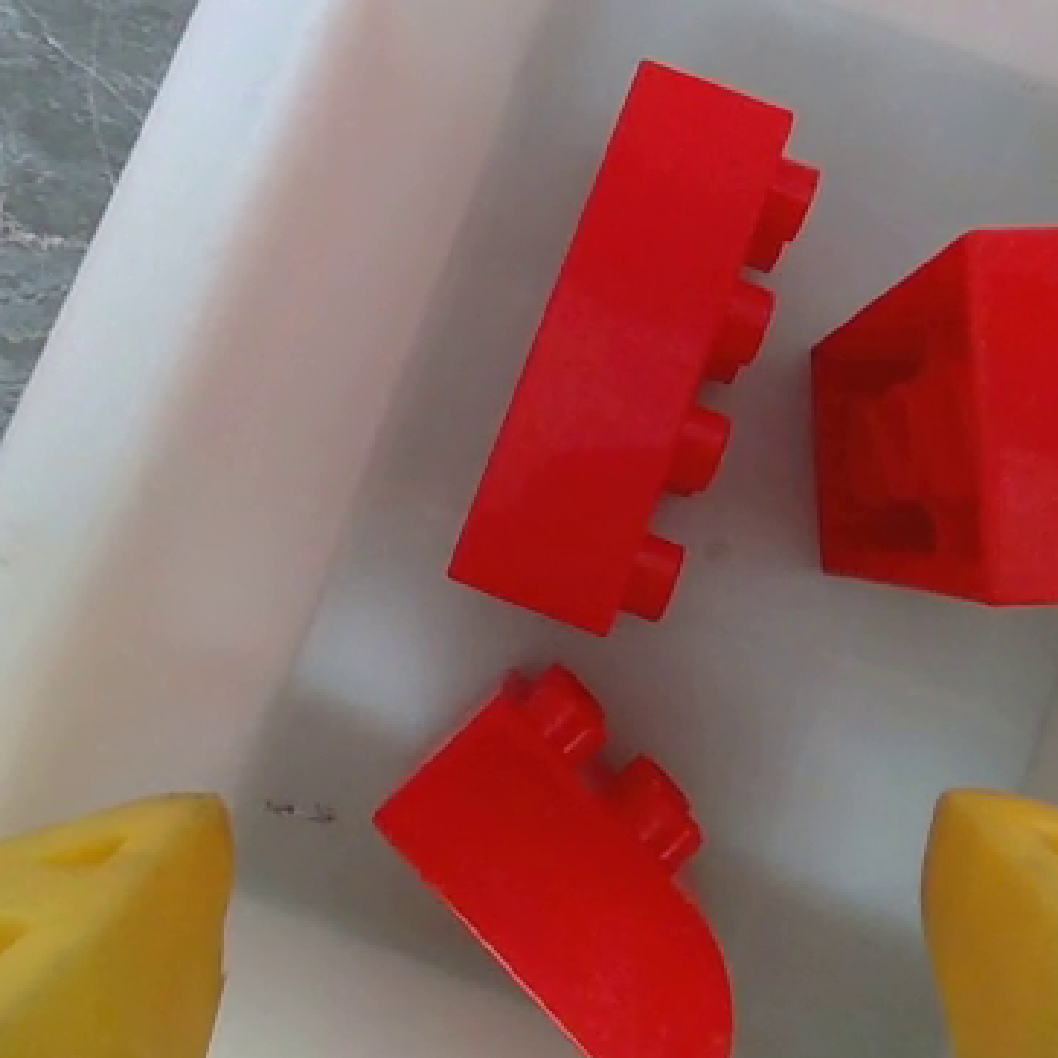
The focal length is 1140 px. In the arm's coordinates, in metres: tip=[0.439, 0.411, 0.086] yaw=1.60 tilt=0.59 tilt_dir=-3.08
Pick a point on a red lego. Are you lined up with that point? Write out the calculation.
Red lego: at (556, 850)
Where the gripper would land: (583, 774)
Error right in the image ≈ -0.003 m
Error up in the image ≈ -0.008 m
Image right, in the arm's axes = (cos(yaw), sin(yaw)) = (cos(1.60), sin(1.60)) = (-0.029, 1.000)
Image up, in the arm's axes = (-sin(yaw), cos(yaw)) = (-1.000, -0.029)
Move = error right * image right + error up * image up = -0.003 * (-0.029, 1.000) + (-0.008) * (-1.000, -0.029) = (0.008, -0.003) m
New position = tip + move = (0.439, 0.411) + (0.008, -0.003) = (0.447, 0.408) m
Distance to move = sqrt(0.008^2 + (-0.003)^2) = 0.009 m
Lined up (within 0.02 m)? 0.009 < 0.02, so yes
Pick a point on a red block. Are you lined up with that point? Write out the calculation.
Red block: at (655, 312)
Where the gripper would land: (583, 774)
Error right in the image ≈ 0.008 m
Error up in the image ≈ 0.051 m
Image right, in the arm's axes = (cos(yaw), sin(yaw)) = (cos(1.60), sin(1.60)) = (-0.029, 1.000)
Image up, in the arm's axes = (-sin(yaw), cos(yaw)) = (-1.000, -0.029)
Move = error right * image right + error up * image up = 0.008 * (-0.029, 1.000) + 0.051 * (-1.000, -0.029) = (-0.051, 0.007) m
New position = tip + move = (0.439, 0.411) + (-0.051, 0.007) = (0.388, 0.418) m
Distance to move = sqrt((-0.051)^2 + 0.007^2) = 0.051 m
Lined up (within 0.02 m)? 0.051 >= 0.02, so no
